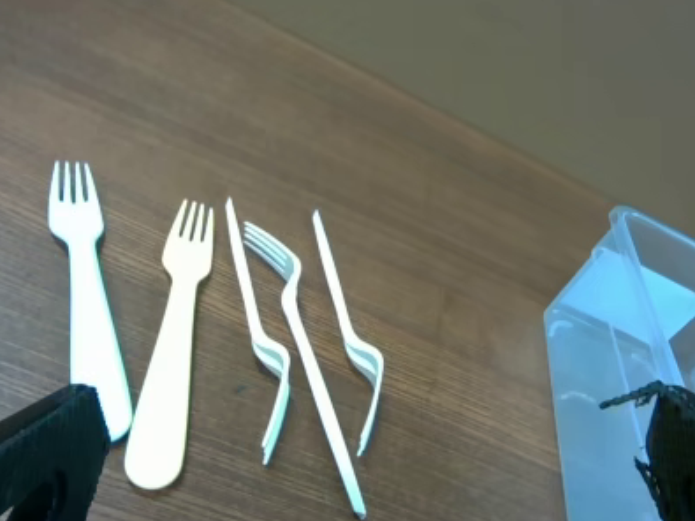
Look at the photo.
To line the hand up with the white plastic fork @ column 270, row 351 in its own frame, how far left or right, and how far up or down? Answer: left 55 mm, then down 118 mm
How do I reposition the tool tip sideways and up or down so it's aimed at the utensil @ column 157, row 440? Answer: left 91 mm, then down 115 mm
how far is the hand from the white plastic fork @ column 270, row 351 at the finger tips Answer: ~204 mm
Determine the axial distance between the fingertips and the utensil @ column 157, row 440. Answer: ~97 mm
